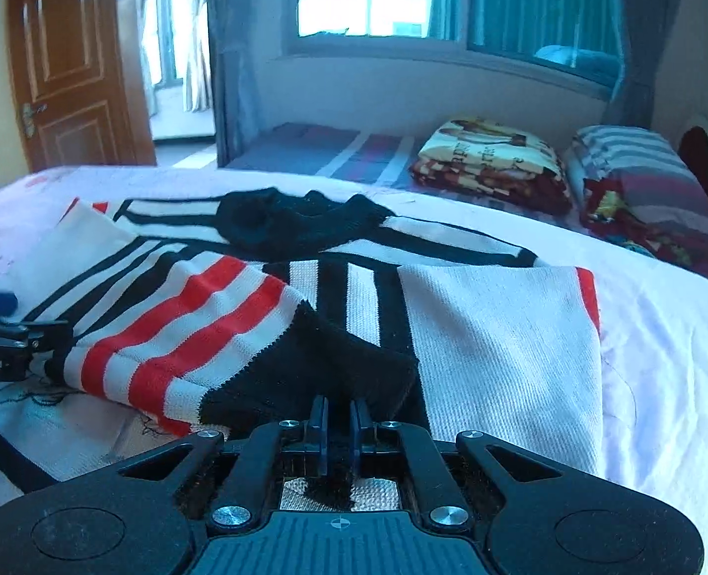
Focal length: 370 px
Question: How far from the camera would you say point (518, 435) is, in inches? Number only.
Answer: 5.7

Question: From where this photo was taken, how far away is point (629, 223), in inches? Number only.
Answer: 36.3

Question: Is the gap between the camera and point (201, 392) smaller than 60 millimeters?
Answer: no

